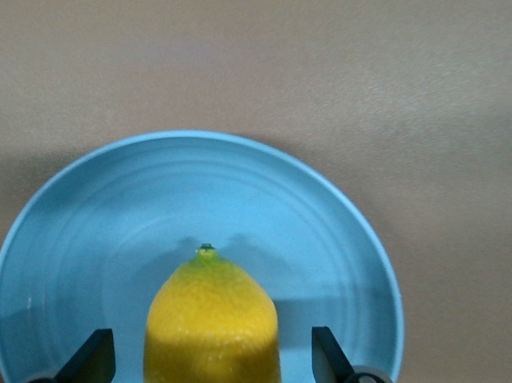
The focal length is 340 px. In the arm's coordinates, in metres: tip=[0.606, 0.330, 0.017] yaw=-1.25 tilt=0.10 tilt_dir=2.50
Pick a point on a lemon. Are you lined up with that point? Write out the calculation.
Lemon: at (212, 339)
Where the gripper would land: (213, 332)
Gap right in the image ~ 0.006 m
Gap up in the image ~ 0.020 m (measured in the arm's xy plane; from this camera angle, the point appears below the landing spot)
Image right, in the arm's axes = (cos(yaw), sin(yaw)) = (cos(-1.25), sin(-1.25)) = (0.315, -0.949)
Image up, in the arm's axes = (-sin(yaw), cos(yaw)) = (0.949, 0.315)
Move = gap right * image right + gap up * image up = 0.006 * (0.315, -0.949) + 0.020 * (0.949, 0.315) = (0.021, 0.001) m
Goal = tip + move = (0.606, 0.330) + (0.021, 0.001) = (0.627, 0.331) m
Length of the move = sqrt(0.021**2 + 0.001**2) = 0.021 m
Lined up (within 0.02 m)? 0.021 >= 0.02, so no
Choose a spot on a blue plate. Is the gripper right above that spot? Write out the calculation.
Blue plate: at (86, 227)
Where the gripper would land: (213, 332)
Gap right in the image ~ -0.062 m
Gap up in the image ~ 0.051 m
Image right, in the arm's axes = (cos(yaw), sin(yaw)) = (cos(-1.25), sin(-1.25)) = (0.315, -0.949)
Image up, in the arm's axes = (-sin(yaw), cos(yaw)) = (0.949, 0.315)
Move = gap right * image right + gap up * image up = -0.062 * (0.315, -0.949) + 0.051 * (0.949, 0.315) = (0.029, 0.075) m
Goal = tip + move = (0.606, 0.330) + (0.029, 0.075) = (0.635, 0.405) m
Length of the move = sqrt(0.029**2 + 0.075**2) = 0.080 m
Lined up (within 0.02 m)? 0.080 >= 0.02, so no
